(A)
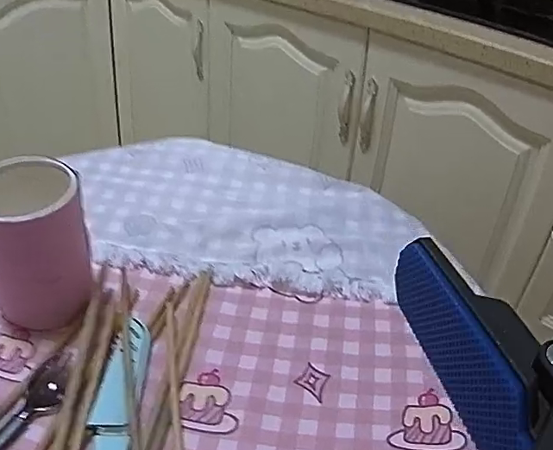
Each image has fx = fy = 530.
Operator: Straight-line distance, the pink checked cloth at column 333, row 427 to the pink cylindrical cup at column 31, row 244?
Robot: 9.3 in
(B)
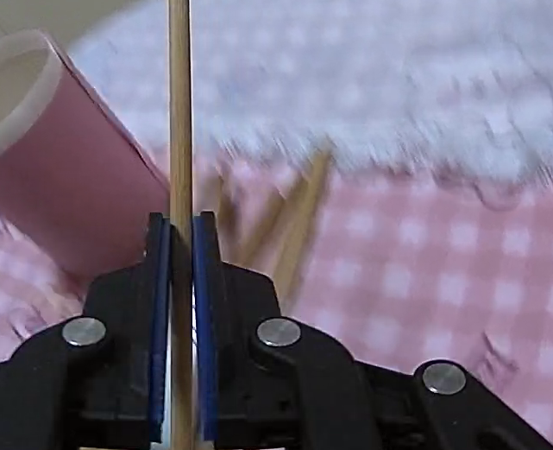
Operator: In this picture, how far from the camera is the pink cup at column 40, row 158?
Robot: 8.3 in
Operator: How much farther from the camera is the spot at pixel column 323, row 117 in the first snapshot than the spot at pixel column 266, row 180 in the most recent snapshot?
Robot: 28.9 in
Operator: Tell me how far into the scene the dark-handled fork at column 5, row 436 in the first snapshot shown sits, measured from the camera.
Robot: 11.8 in
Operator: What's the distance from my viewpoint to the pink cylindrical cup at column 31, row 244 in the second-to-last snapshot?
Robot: 13.0 in
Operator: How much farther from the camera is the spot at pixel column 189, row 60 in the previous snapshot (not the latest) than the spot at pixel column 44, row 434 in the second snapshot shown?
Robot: 44.9 in
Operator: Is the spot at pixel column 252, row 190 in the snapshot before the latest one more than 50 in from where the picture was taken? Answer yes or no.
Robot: no
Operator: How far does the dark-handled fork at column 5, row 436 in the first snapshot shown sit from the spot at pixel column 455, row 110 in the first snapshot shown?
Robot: 30.0 in
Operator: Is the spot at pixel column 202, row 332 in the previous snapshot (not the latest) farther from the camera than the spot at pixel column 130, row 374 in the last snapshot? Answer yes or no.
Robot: yes
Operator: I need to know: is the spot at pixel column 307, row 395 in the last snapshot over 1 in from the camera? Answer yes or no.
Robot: yes
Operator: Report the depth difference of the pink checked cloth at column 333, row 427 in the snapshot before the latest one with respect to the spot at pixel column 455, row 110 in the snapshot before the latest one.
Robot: -18.8 in
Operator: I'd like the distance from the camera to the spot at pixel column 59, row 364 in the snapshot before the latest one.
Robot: 14.0 in
